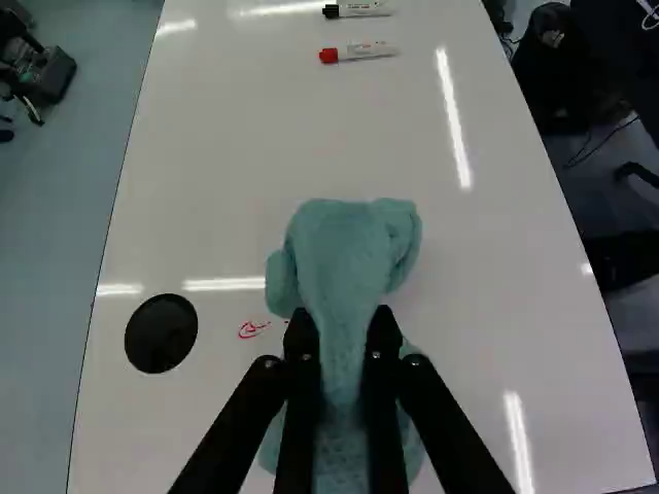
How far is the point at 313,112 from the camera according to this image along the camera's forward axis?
1.198 ft

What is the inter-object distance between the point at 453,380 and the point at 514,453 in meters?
0.082

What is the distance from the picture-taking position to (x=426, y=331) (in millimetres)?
268

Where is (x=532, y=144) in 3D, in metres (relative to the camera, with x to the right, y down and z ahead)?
(0.261, -0.152, 0.327)

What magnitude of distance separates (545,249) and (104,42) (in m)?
2.834

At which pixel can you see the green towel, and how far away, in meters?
(345, 247), 0.133 meters

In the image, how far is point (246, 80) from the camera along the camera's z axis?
0.393m

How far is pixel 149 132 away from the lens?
37.6cm

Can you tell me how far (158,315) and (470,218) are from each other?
1.297 feet

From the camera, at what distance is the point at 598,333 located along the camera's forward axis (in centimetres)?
25.6

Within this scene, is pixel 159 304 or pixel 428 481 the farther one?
pixel 159 304

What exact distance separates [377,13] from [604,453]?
0.667 m

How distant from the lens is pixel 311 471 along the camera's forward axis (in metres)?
0.082

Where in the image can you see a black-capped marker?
(358, 9)

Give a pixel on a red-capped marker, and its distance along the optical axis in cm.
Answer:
(355, 51), 38.1 cm

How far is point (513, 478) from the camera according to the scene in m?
0.224

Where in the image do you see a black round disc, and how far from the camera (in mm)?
(161, 332), 286 mm

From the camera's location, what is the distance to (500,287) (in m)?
0.277

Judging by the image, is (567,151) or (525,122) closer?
(525,122)

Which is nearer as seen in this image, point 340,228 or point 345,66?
point 340,228

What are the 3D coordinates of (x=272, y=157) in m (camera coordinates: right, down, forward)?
(-0.094, -0.140, 0.347)
